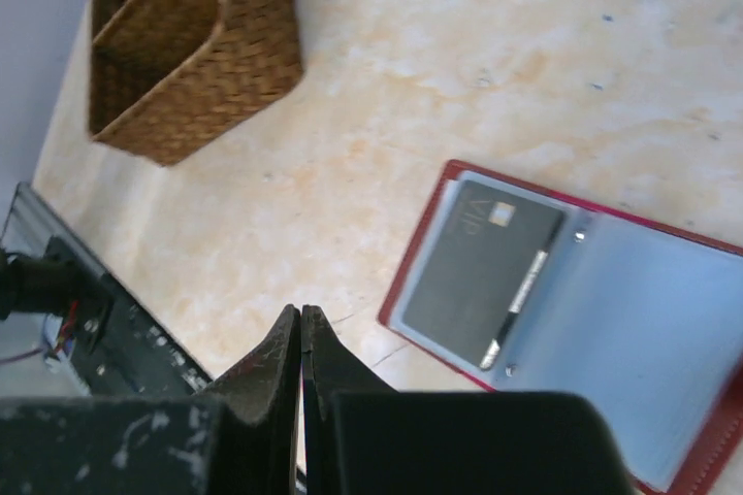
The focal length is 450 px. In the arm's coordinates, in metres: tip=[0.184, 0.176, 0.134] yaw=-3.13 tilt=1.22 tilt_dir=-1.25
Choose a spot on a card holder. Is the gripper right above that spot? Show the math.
Card holder: pixel (630, 335)
Going straight down, the gripper lands at: (442, 329)
Offset right in the picture ≈ 0.082 m
Offset up in the picture ≈ -0.006 m
Picture right, in the arm's axes = (cos(yaw), sin(yaw)) = (cos(-3.13), sin(-3.13)) = (-1.000, -0.012)
Picture up, in the arm's axes = (-sin(yaw), cos(yaw)) = (0.012, -1.000)
Move = offset right × picture right + offset up × picture up = 0.082 × (-1.000, -0.012) + (-0.006) × (0.012, -1.000) = (-0.082, 0.005) m
New position = tip + move = (0.184, 0.176) + (-0.082, 0.005) = (0.102, 0.181) m
Distance to move = √((-0.082)² + 0.005²) = 0.082 m
Lined up (within 0.02 m)? 0.082 ≥ 0.02, so no
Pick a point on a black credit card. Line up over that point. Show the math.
Black credit card: pixel (487, 258)
Going straight down, the gripper lands at: (442, 329)
Offset right in the picture ≈ 0.027 m
Offset up in the picture ≈ 0.034 m
Picture right, in the arm's axes = (cos(yaw), sin(yaw)) = (cos(-3.13), sin(-3.13)) = (-1.000, -0.012)
Picture up, in the arm's axes = (-sin(yaw), cos(yaw)) = (0.012, -1.000)
Move = offset right × picture right + offset up × picture up = 0.027 × (-1.000, -0.012) + 0.034 × (0.012, -1.000) = (-0.027, -0.034) m
New position = tip + move = (0.184, 0.176) + (-0.027, -0.034) = (0.157, 0.142) m
Distance to move = √((-0.027)² + (-0.034)²) = 0.043 m
Lined up to begin with (within 0.02 m)? 0.043 ≥ 0.02, so no
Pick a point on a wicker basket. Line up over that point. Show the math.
Wicker basket: pixel (195, 59)
Going straight down, the gripper lands at: (442, 329)
Offset right in the picture ≈ -0.130 m
Offset up in the picture ≈ 0.180 m
Picture right, in the arm's axes = (cos(yaw), sin(yaw)) = (cos(-3.13), sin(-3.13)) = (-1.000, -0.012)
Picture up, in the arm's axes = (-sin(yaw), cos(yaw)) = (0.012, -1.000)
Move = offset right × picture right + offset up × picture up = -0.130 × (-1.000, -0.012) + 0.180 × (0.012, -1.000) = (0.132, -0.178) m
New position = tip + move = (0.184, 0.176) + (0.132, -0.178) = (0.316, -0.002) m
Distance to move = √(0.132² + (-0.178)²) = 0.222 m
Lined up to begin with (within 0.02 m)? 0.222 ≥ 0.02, so no
